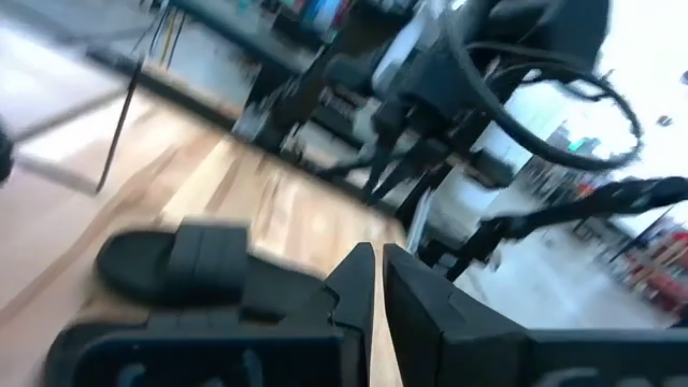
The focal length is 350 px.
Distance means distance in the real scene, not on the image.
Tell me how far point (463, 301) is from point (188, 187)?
50.7 cm

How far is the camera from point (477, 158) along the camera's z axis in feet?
0.99

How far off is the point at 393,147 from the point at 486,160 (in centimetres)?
8.0

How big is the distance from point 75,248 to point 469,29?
413 mm

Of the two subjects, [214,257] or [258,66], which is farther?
[258,66]

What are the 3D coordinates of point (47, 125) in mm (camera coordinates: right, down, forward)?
(-225, -54, 259)

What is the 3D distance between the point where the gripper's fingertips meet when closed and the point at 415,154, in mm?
197

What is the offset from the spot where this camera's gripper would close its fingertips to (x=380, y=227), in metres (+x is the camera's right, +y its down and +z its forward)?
(0.061, 0.046, 0.643)

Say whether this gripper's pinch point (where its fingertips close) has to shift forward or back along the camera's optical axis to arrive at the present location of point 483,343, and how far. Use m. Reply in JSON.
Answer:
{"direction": "back", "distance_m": 0.065}

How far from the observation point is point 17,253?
30.5 centimetres

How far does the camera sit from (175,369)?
0.111 ft

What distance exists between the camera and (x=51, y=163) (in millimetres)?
403

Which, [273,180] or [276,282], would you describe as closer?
[276,282]

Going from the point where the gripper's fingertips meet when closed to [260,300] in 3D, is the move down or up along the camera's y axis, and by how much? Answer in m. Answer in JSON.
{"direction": "down", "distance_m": 0.091}

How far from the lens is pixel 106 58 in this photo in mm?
652

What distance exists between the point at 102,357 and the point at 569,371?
0.152 feet

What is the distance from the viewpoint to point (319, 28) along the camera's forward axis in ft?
3.37

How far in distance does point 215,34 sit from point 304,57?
0.830ft

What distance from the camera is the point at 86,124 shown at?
0.49m

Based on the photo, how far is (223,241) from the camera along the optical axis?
0.36 meters

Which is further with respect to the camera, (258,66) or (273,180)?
(258,66)

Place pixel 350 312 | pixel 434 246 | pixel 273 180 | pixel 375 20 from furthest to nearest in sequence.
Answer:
pixel 434 246 → pixel 273 180 → pixel 375 20 → pixel 350 312

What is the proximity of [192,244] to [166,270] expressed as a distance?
0.110 ft

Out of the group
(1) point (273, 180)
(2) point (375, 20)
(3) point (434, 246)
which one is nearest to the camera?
(2) point (375, 20)

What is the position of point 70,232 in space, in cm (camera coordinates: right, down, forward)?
(-27.9, 3.6, 34.7)

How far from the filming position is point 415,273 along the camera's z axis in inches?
3.18

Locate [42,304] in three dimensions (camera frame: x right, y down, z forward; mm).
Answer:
(-249, 88, 282)
